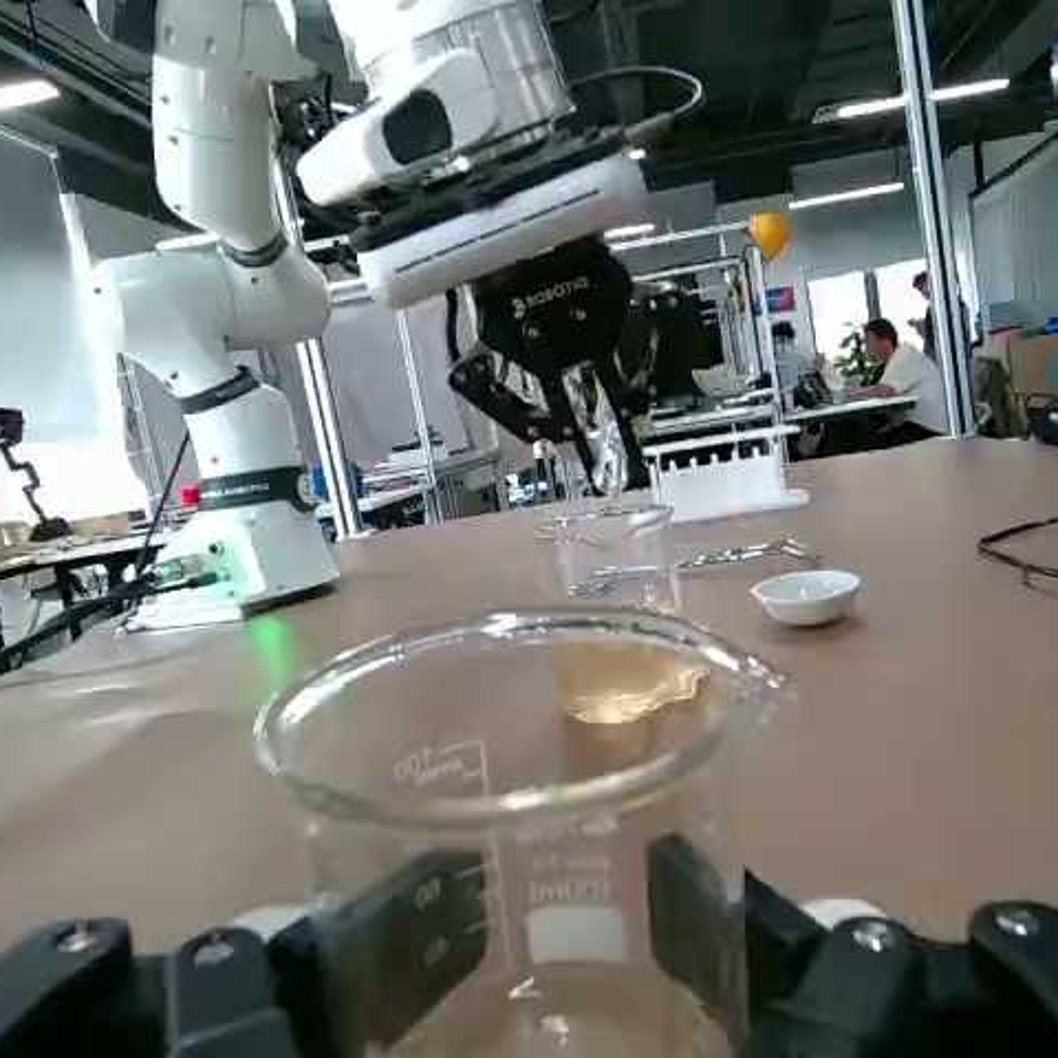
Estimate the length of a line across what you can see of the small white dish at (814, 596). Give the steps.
Actual size ≈ 5.8 cm
Edge pixels: (759, 599), (854, 599)
Size in pixels = 854 - 759 = 95 px
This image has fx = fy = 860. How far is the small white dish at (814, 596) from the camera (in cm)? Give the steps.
Distance = focal length · actual size / size in pixels = 860 · 5.8 / 95 = 52.5 cm
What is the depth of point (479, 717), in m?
0.13
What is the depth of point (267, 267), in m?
0.89
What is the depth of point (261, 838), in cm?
36.7
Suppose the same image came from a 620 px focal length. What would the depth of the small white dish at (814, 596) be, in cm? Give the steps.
Distance = focal length · actual size / size in pixels = 620 · 5.8 / 95 = 37.9 cm
